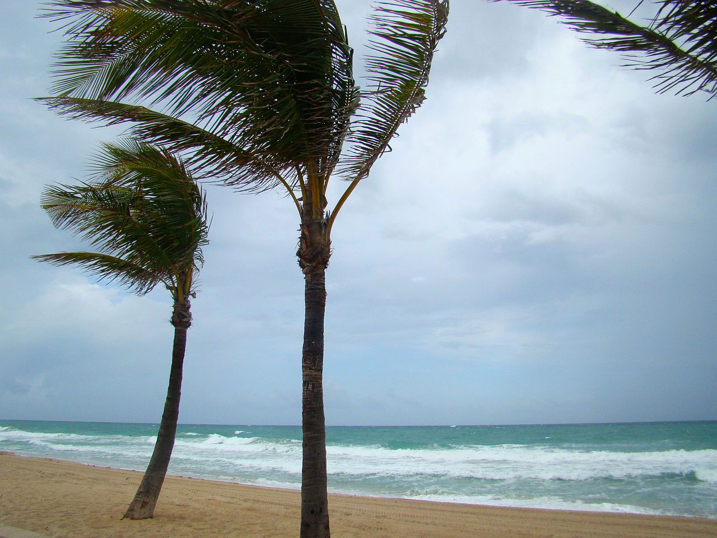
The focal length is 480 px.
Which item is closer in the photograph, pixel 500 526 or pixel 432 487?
pixel 500 526

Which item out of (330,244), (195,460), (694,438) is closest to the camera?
(330,244)

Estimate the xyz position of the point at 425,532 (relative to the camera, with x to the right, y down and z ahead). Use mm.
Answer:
(1100, 4320, 7918)

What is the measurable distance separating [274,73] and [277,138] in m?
0.55

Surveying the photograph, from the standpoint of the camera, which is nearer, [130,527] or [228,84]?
[228,84]

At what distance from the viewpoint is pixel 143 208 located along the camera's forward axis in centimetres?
677

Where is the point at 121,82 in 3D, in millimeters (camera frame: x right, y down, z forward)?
(-1845, -1453, 3748)

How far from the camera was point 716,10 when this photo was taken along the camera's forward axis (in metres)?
2.73

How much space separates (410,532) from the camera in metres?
7.85

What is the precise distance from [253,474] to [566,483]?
11.4m

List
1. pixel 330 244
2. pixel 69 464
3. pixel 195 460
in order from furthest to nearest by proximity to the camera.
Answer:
pixel 195 460 > pixel 69 464 > pixel 330 244

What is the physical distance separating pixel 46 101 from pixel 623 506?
533 inches

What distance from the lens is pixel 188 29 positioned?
3492 millimetres

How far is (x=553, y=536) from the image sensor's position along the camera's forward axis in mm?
7949

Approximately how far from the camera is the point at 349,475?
18281mm

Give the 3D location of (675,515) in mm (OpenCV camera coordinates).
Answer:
(6748, 5248, 10250)

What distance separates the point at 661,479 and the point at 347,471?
37.1 feet

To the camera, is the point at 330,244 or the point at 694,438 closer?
the point at 330,244

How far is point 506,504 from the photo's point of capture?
1197cm

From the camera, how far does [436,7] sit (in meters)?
3.92

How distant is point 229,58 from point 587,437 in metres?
46.9

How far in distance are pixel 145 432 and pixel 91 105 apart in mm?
61864

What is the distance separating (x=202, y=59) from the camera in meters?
3.66
